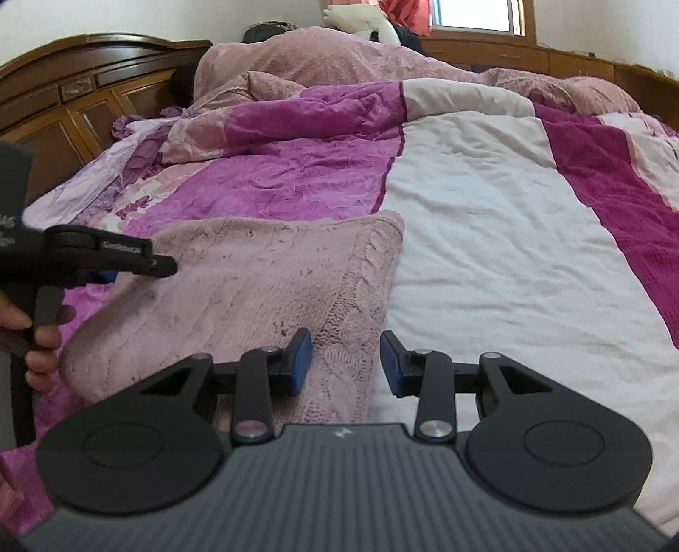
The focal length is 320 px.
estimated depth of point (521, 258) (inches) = 10
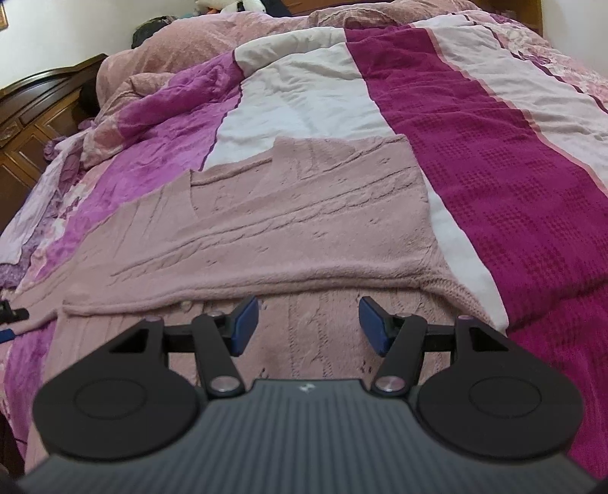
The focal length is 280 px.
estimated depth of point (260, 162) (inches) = 14
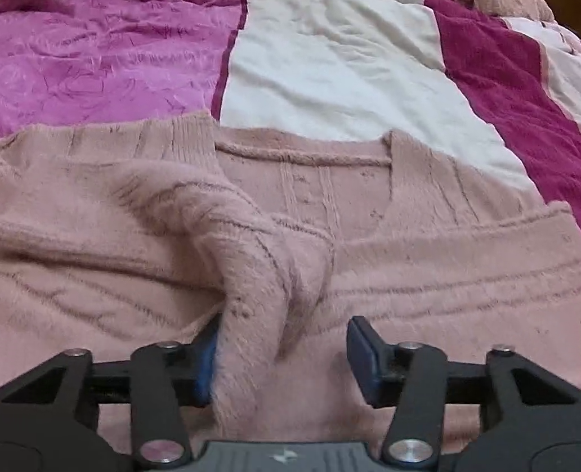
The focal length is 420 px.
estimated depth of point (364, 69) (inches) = 17
